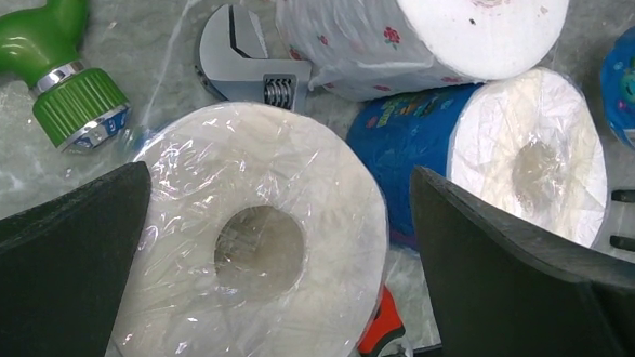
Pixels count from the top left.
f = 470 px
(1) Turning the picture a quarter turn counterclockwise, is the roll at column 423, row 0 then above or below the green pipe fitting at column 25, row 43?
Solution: above
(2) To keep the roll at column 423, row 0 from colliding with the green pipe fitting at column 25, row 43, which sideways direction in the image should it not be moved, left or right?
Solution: left
